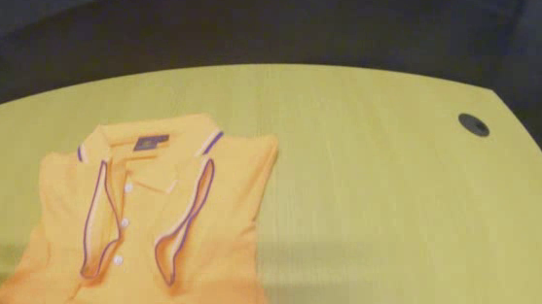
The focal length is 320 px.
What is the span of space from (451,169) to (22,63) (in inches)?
28.60

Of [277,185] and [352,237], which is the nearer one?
[352,237]

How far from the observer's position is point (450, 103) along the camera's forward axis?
459 mm

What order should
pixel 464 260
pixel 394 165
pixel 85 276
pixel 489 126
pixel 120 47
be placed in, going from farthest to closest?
pixel 120 47 → pixel 489 126 → pixel 394 165 → pixel 464 260 → pixel 85 276

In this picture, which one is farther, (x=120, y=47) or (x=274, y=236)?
(x=120, y=47)

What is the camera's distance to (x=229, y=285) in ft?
0.70

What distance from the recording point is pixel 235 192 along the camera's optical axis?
28.2 centimetres

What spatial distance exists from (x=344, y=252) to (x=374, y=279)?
37 millimetres

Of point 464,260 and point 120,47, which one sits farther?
point 120,47

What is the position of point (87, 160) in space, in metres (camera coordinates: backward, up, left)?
(-0.326, -0.001, 0.216)

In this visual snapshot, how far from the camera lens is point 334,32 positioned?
18.78 inches

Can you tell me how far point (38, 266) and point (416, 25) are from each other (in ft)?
2.10

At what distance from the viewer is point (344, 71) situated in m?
0.51

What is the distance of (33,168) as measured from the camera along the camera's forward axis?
1.093 feet

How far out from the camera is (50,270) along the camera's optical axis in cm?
21.3

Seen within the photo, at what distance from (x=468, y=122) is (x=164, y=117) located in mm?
449

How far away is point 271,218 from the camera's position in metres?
0.28

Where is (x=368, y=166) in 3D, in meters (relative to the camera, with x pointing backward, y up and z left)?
(-0.333, -0.014, -0.107)

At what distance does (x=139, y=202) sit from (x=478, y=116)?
1.705ft

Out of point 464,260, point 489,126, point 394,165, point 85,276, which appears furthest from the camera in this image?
point 489,126

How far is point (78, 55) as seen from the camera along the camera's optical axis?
18.56 inches

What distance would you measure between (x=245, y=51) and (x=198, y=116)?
185 mm

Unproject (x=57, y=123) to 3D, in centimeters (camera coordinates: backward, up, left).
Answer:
(-41.5, 7.3, 33.1)
